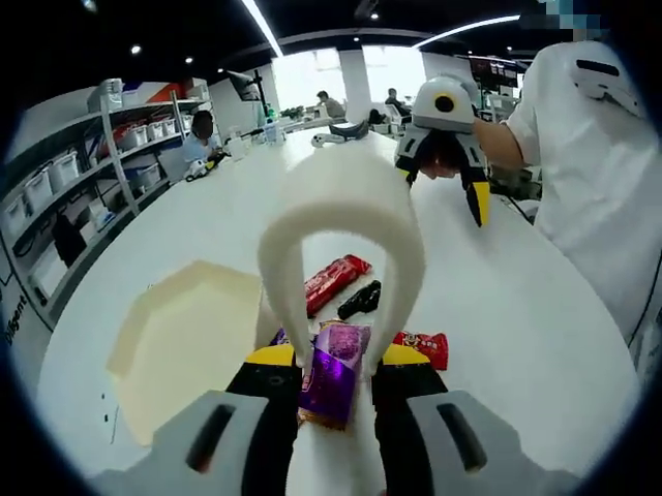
<question>How much distance separates the camera from the purple candy at <333, 377> (centimeters)? Digits only.</question>
<answer>11.8</answer>
<question>How much distance separates the camera from the cream container at <186, 341> (centimeters)? Digits only.</question>
<answer>16.5</answer>
<question>How much distance separates the camera from the surface at <171, 318> (centimeters)? Digits only.</question>
<answer>18.8</answer>
